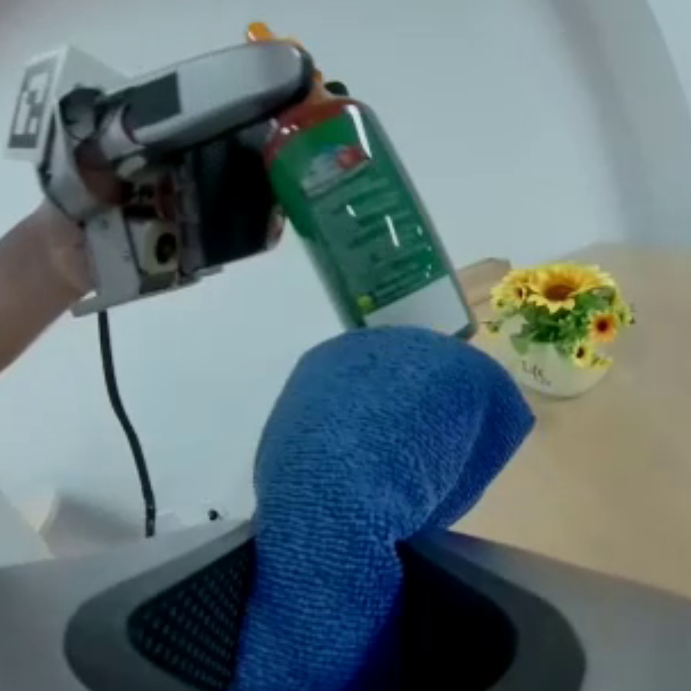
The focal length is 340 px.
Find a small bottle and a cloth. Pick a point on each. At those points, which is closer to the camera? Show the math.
Small bottle: at (338, 179), depth ~ 11.7 cm
Cloth: at (391, 432), depth ~ 9.5 cm
Compare the depths: 9.5 < 11.7
Closer: cloth
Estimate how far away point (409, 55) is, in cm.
73.9
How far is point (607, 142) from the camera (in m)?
0.815
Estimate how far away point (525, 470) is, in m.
0.349
